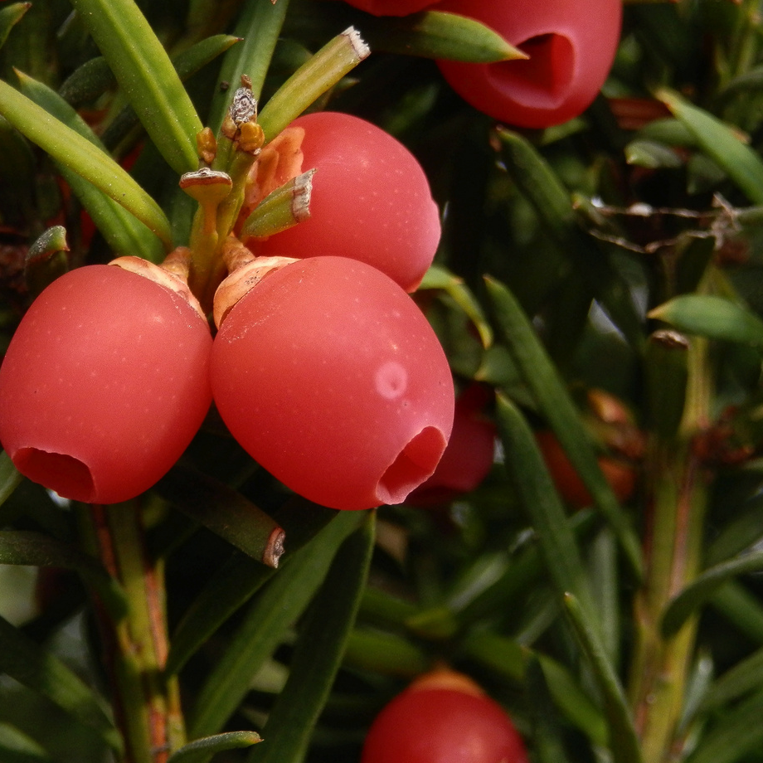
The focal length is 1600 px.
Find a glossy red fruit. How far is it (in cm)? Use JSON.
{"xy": [335, 383], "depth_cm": 5.7}
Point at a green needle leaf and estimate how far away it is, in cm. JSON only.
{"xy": [560, 410], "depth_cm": 7.7}
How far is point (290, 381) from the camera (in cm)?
5.7
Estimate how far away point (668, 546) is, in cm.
8.1
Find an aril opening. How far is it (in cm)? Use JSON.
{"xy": [538, 71], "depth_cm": 7.4}
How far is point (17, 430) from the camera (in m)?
0.06
